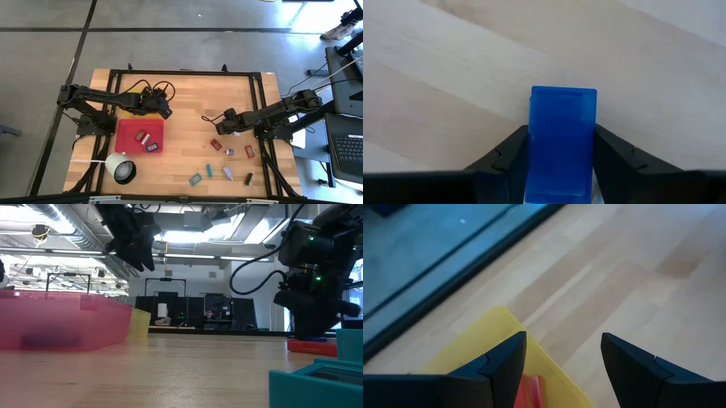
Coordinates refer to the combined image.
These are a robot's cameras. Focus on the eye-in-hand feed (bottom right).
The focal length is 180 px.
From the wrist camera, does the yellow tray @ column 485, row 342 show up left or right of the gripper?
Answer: left
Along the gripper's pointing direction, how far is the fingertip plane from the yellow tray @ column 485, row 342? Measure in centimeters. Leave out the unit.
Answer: 16.5
